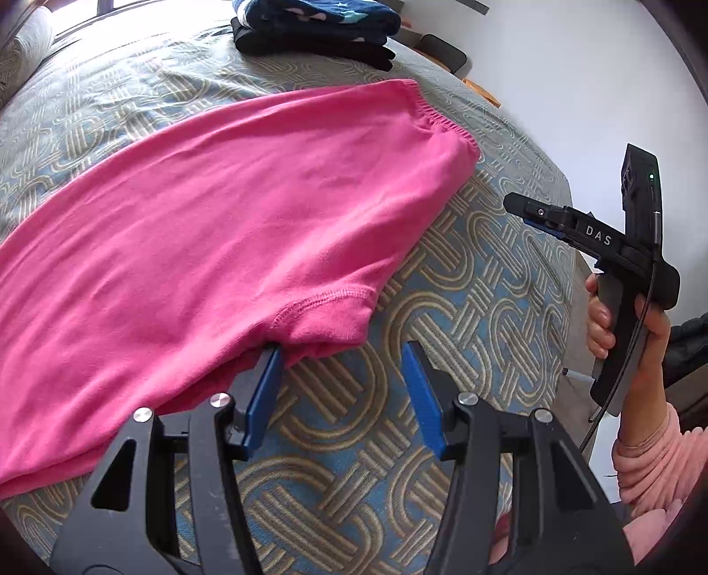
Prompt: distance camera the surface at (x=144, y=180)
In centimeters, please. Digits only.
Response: 13.9

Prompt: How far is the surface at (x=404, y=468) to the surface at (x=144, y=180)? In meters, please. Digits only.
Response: 0.240

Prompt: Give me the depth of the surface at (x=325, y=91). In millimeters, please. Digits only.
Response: 224

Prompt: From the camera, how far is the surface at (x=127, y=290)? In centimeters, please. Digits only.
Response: 10.7

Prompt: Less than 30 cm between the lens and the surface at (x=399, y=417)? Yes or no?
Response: yes

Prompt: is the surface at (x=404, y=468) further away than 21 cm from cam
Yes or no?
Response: no

